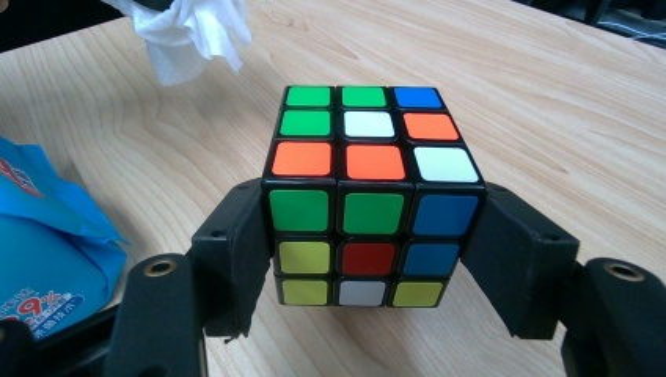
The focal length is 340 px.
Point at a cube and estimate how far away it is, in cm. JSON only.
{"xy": [369, 195], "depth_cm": 7.8}
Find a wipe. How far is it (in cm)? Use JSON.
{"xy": [189, 30], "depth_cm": 15.9}
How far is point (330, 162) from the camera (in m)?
0.082
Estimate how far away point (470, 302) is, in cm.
15.0
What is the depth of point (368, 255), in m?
0.090
